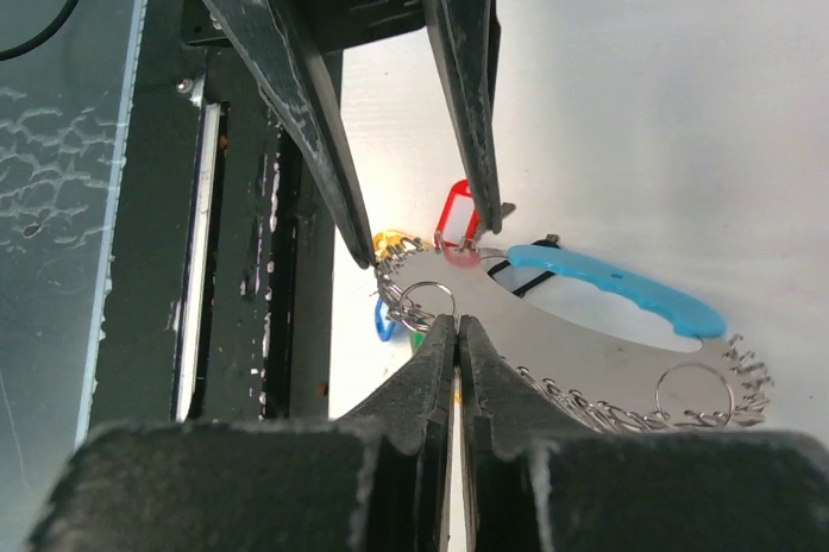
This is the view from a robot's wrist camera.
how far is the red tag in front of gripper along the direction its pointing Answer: 13.7cm
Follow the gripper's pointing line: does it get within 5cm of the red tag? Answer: no
